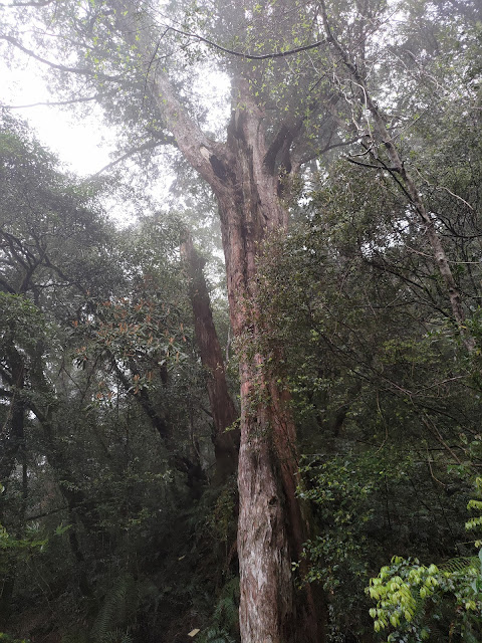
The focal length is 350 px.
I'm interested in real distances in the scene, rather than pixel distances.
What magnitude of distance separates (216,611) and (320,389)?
4106 millimetres

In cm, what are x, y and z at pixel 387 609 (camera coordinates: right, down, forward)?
(78, 153, 187)

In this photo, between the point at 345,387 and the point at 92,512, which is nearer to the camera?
the point at 345,387

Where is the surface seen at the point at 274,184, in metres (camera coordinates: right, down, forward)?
(0.77, -3.12, 7.97)

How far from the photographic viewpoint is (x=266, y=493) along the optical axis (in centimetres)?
457

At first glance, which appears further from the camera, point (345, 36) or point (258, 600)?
point (345, 36)

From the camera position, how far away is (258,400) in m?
4.45

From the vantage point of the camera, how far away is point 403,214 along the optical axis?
3.98m

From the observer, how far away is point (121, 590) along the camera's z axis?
6.18m

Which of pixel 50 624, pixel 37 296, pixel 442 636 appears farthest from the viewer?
pixel 37 296

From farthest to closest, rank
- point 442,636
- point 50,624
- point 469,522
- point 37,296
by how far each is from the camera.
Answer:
point 37,296
point 50,624
point 442,636
point 469,522

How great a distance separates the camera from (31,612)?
23.1 feet

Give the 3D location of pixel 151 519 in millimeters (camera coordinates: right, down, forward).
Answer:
(-2030, 4481, 7902)

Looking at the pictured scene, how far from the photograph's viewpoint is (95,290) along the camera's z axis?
318 inches

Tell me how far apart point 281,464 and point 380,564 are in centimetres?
160

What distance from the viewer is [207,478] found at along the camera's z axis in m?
8.84

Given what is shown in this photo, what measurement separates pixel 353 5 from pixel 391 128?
18.0 ft

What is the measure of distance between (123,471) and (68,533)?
6.99 feet

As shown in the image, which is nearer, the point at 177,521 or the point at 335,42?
the point at 335,42

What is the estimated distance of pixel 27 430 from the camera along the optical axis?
295 inches

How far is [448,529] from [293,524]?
2028 millimetres

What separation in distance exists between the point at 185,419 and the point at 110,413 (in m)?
1.80

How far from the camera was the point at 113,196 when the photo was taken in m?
10.9
